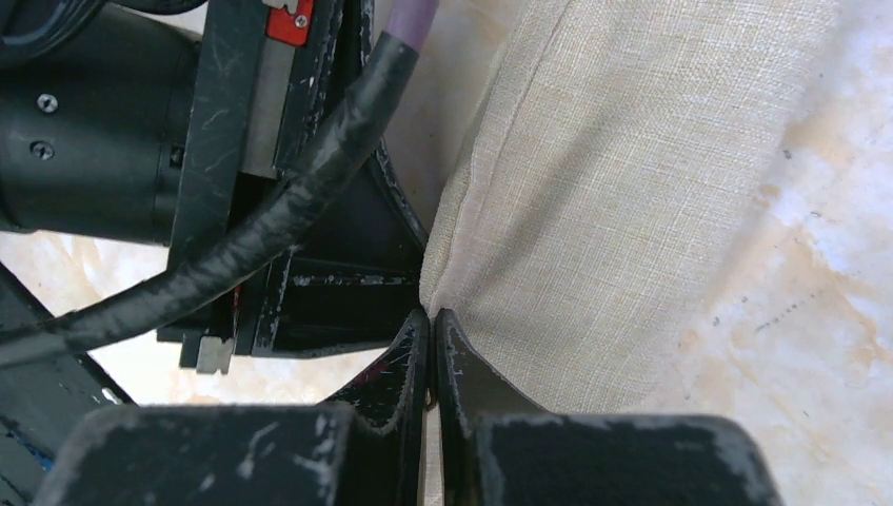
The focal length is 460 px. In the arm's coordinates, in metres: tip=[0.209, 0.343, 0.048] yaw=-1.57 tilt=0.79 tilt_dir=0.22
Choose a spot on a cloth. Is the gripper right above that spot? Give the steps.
Cloth: pixel (642, 94)
Going straight down, the gripper lands at: (454, 299)
Error right in the image ~ 0.063 m
Error up in the image ~ 0.070 m
Image right, in the arm's axes = (cos(yaw), sin(yaw)) = (cos(-1.57), sin(-1.57)) = (0.001, -1.000)
Image up, in the arm's axes = (-sin(yaw), cos(yaw)) = (1.000, 0.001)
Move = error right * image right + error up * image up = 0.063 * (0.001, -1.000) + 0.070 * (1.000, 0.001) = (0.070, -0.063) m
Goal = tip + move = (0.209, 0.343) + (0.070, -0.063) = (0.279, 0.280) m
Length of the move = sqrt(0.070**2 + (-0.063)**2) = 0.094 m
Lined up (within 0.02 m)? 0.094 >= 0.02, so no
